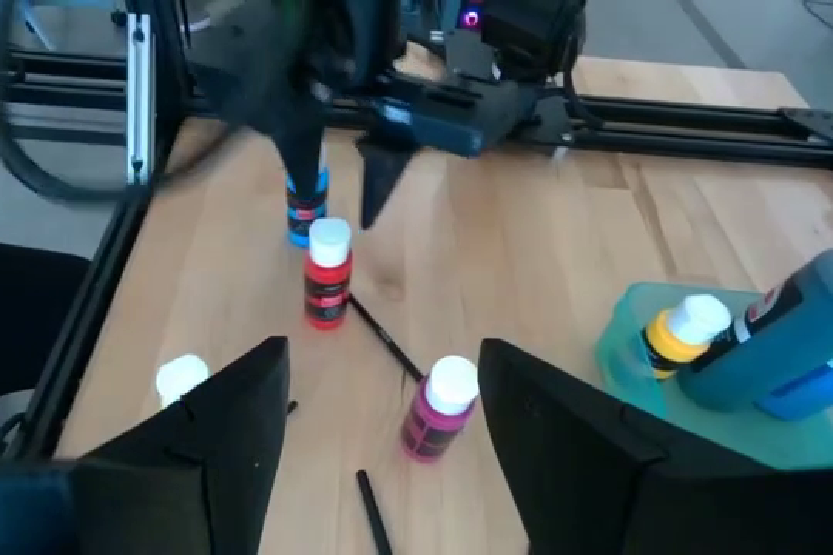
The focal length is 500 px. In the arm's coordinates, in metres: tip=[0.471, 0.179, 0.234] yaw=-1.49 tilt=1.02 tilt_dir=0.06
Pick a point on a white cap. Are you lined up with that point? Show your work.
White cap: at (454, 378)
Going straight down, the gripper lands at: (348, 551)
Error right in the image ≈ 0.054 m
Error up in the image ≈ 0.068 m
Image right, in the arm's axes = (cos(yaw), sin(yaw)) = (cos(-1.49), sin(-1.49)) = (0.081, -0.997)
Image up, in the arm's axes = (-sin(yaw), cos(yaw)) = (0.997, 0.081)
Move = error right × image right + error up × image up = 0.054 × (0.081, -0.997) + 0.068 × (0.997, 0.081) = (0.072, -0.048) m
New position = tip + move = (0.471, 0.179) + (0.072, -0.048) = (0.543, 0.131) m
Distance to move = √(0.072² + (-0.048)²) = 0.087 m
Lined up (within 0.02 m)? 0.087 ≥ 0.02, so no
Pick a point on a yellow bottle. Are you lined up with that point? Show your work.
Yellow bottle: at (679, 333)
Going straight down, the gripper lands at: (348, 551)
Error right in the image ≈ 0.205 m
Error up in the image ≈ 0.109 m
Image right, in the arm's axes = (cos(yaw), sin(yaw)) = (cos(-1.49), sin(-1.49)) = (0.081, -0.997)
Image up, in the arm's axes = (-sin(yaw), cos(yaw)) = (0.997, 0.081)
Move = error right × image right + error up × image up = 0.205 × (0.081, -0.997) + 0.109 × (0.997, 0.081) = (0.125, -0.196) m
New position = tip + move = (0.471, 0.179) + (0.125, -0.196) = (0.596, -0.017) m
Distance to move = √(0.125² + (-0.196)²) = 0.232 m
Lined up (within 0.02 m)? 0.232 ≥ 0.02, so no
